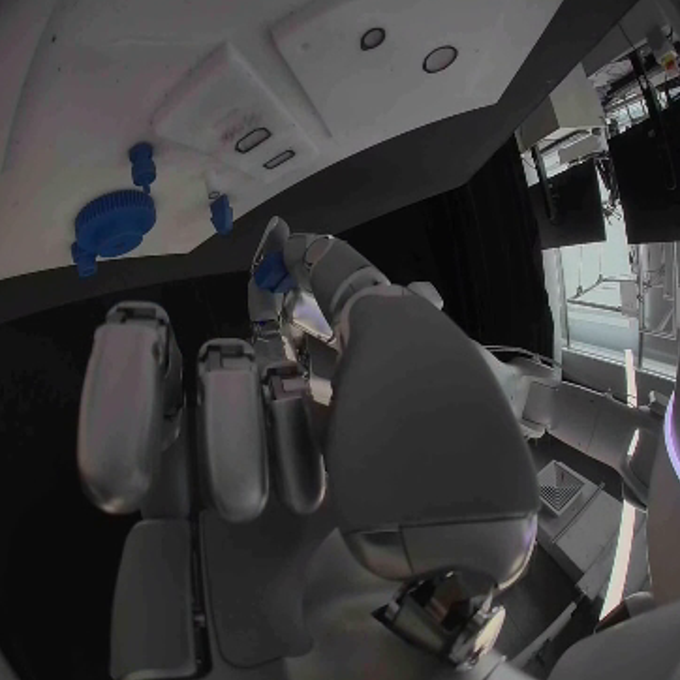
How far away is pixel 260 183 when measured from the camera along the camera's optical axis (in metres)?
0.21

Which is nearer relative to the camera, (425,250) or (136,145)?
(136,145)

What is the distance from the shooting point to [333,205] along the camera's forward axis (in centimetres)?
38.5

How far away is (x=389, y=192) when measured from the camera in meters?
0.42

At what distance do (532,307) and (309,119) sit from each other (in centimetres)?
145.0

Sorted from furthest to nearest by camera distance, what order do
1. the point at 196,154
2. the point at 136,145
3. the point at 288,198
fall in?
the point at 288,198 → the point at 196,154 → the point at 136,145

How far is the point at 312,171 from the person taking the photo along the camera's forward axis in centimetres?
23.1

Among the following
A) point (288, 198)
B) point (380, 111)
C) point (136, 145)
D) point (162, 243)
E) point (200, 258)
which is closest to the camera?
point (136, 145)

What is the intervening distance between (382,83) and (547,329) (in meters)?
1.50

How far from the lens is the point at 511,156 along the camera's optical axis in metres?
1.05

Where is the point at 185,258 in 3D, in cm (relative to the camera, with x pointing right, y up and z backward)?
(-22.6, 9.5, -31.8)

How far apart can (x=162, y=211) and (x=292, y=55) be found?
15.3cm

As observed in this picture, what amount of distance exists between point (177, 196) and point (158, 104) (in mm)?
93

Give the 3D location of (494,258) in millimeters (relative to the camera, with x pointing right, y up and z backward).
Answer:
(823, 339, -1168)

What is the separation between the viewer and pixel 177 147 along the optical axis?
4.34 inches

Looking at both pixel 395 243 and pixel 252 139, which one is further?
pixel 395 243

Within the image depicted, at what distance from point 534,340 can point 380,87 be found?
1.46 meters

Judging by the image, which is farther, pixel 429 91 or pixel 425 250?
pixel 425 250

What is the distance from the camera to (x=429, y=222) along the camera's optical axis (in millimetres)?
1181

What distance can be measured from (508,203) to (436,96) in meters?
1.34

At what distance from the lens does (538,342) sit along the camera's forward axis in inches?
44.91

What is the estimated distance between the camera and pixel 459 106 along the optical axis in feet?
0.56

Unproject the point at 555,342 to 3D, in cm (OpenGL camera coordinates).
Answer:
(121.0, -2.1, -112.5)
